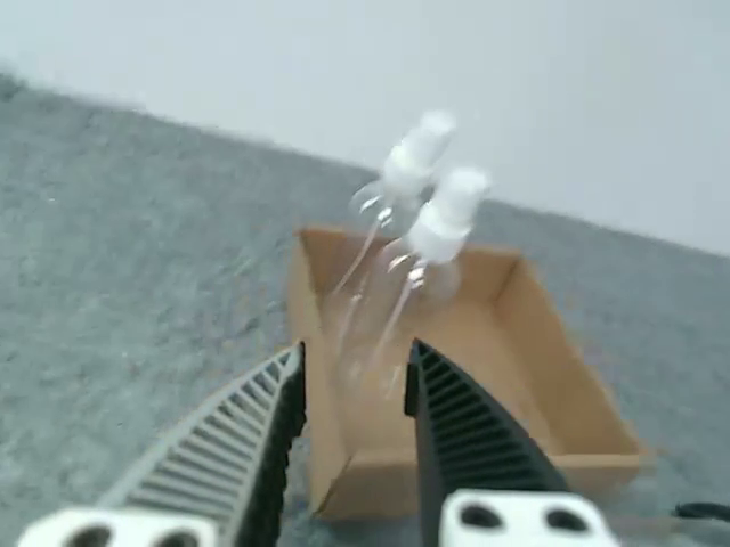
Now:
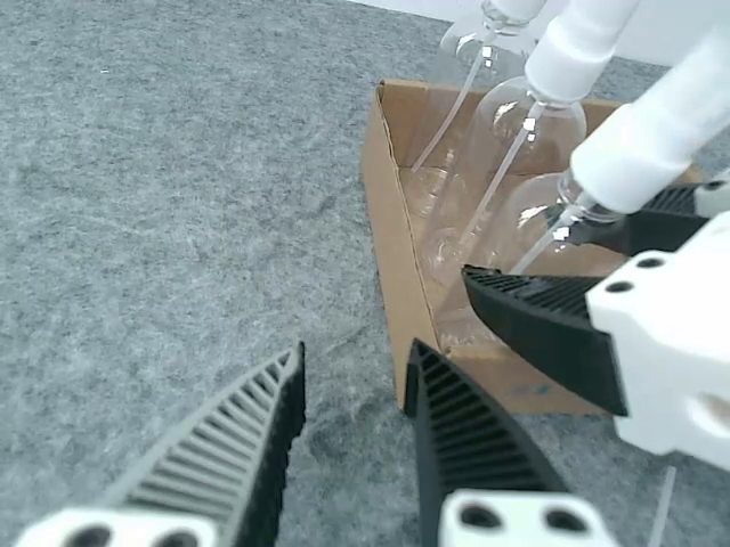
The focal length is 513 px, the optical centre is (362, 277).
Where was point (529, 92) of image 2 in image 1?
[415, 251]
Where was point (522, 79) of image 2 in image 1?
[410, 240]
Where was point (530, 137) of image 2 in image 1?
[419, 282]
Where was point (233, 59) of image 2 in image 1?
[173, 194]
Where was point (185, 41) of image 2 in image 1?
[130, 176]
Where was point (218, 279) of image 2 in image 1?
[148, 393]
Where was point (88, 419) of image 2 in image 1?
[17, 527]
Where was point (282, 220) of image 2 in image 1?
[212, 339]
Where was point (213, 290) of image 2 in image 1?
[144, 402]
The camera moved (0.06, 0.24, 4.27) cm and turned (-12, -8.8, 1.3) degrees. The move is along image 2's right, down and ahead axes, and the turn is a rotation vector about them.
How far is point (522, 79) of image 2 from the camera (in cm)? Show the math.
Same point in image 1: (410, 240)
Lens distortion: small
Corrected for the turn = (410, 240) rotated by (12, 8.8, -1.3) degrees = (493, 124)
Shift in y = 124 − 79 = 45 px
Pixels from centre = 124 − 277 = -153 px
Depth = (focal length × move down − pixels from centre × move ahead) ÷ shift = (513 × 0.24 − (-153) × 4.27) ÷ 45 = (123.12 − (-653.31)) ÷ 45 = 776.43 ÷ 45 = 17.3 cm
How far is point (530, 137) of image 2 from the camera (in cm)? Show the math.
Same point in image 1: (419, 282)
Lens distortion: small
Corrected for the turn = (419, 282) rotated by (12, 8.8, -1.3) degrees = (502, 169)
Shift in y = 169 − 137 = 32 px
Pixels from centre = 169 − 277 = -108 px
Depth = (focal length × move down − pixels from centre × move ahead) ÷ shift = (513 × 0.24 − (-108) × 4.27) ÷ 32 = (123.12 − (-461.16)) ÷ 32 = 584.28 ÷ 32 = 18.3 cm
